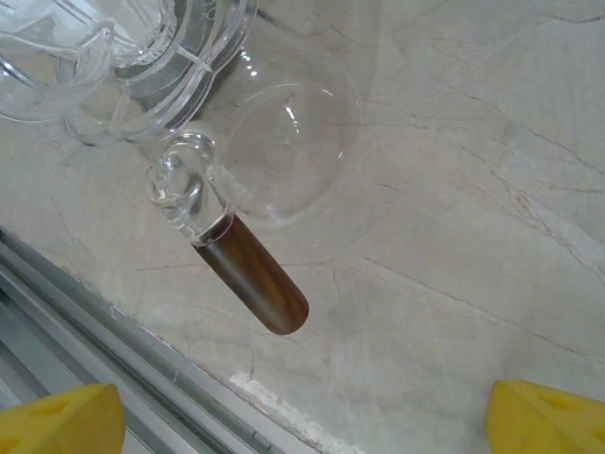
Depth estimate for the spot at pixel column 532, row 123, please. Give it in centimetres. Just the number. 21.0
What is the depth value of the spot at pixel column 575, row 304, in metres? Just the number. 0.184
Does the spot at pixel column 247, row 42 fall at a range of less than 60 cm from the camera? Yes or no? Yes.
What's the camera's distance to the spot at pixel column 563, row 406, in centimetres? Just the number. 7.8
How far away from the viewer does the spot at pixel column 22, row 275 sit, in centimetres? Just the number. 35.4
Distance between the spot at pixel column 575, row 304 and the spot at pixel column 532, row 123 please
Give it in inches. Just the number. 3.3
